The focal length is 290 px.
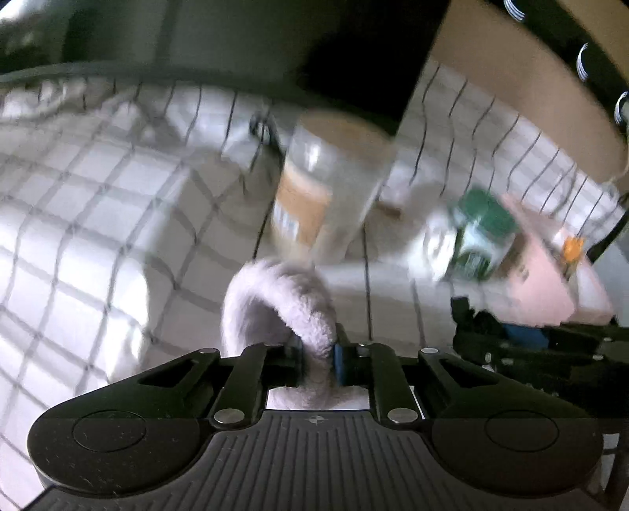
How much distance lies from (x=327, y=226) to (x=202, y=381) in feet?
0.48

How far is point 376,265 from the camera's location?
258 mm

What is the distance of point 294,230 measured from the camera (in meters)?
0.21

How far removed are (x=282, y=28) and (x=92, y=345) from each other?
270 millimetres

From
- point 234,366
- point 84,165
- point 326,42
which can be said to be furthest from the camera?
point 326,42

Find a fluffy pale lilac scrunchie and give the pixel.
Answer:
[277, 299]

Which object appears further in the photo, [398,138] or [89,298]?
[398,138]

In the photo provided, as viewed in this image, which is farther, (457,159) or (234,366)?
(457,159)

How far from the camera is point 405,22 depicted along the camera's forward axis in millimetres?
175

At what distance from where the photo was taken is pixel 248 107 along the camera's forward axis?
0.955 feet

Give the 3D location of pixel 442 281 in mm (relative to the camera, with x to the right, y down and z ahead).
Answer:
(124, 22, 272)

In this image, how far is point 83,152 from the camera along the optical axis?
0.17 m

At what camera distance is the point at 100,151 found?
17.6 centimetres

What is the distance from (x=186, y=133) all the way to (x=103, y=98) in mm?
142

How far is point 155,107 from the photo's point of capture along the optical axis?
0.28m

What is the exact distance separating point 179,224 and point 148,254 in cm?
3.3

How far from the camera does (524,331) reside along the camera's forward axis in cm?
17.7

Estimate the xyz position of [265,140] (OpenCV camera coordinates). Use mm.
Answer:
(-55, -125, 288)
